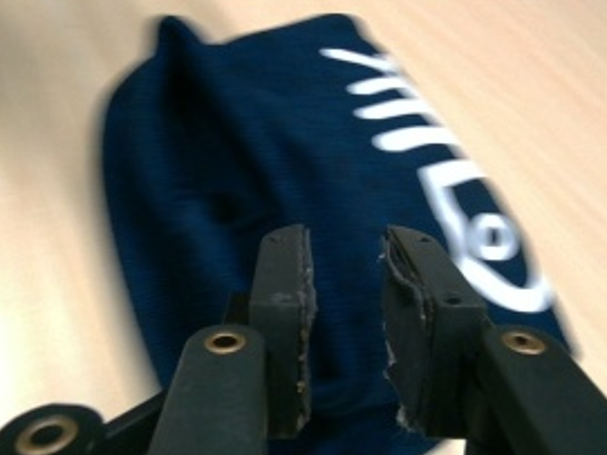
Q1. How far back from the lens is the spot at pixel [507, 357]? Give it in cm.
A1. 6.6 cm

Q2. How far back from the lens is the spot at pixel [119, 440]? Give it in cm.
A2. 6.2 cm

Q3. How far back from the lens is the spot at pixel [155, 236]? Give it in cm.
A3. 19.7 cm

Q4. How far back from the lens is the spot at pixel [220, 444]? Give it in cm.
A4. 5.2 cm

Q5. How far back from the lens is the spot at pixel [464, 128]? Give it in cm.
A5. 30.3 cm

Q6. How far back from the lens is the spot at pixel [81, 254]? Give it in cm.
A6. 20.9 cm

